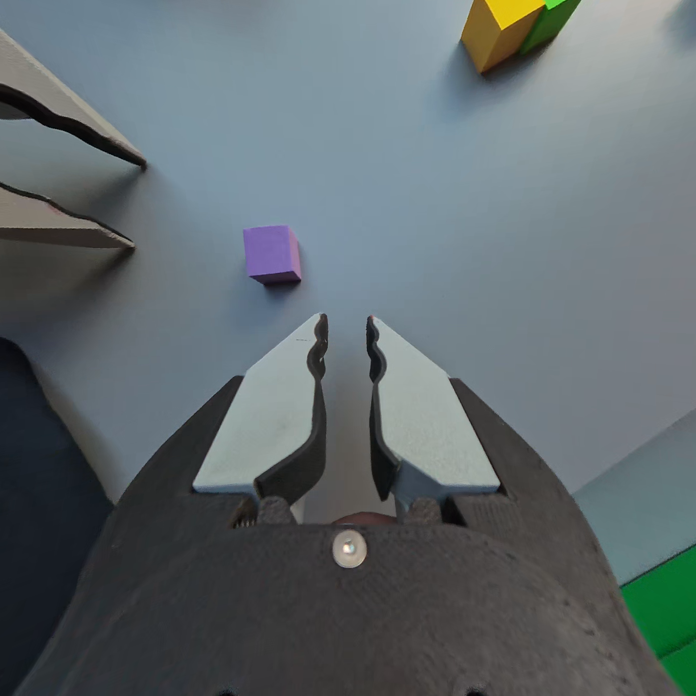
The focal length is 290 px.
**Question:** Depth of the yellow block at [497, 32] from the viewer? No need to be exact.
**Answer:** 151 millimeters

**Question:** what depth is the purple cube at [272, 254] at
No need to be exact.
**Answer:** 156 millimeters

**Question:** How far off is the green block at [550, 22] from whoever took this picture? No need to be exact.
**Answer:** 159 millimeters

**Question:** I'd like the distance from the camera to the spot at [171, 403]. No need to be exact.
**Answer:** 185 millimeters

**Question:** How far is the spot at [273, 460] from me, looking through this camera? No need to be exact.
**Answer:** 68 millimeters

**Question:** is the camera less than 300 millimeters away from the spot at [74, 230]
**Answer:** yes

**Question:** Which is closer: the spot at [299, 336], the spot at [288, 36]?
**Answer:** the spot at [299, 336]

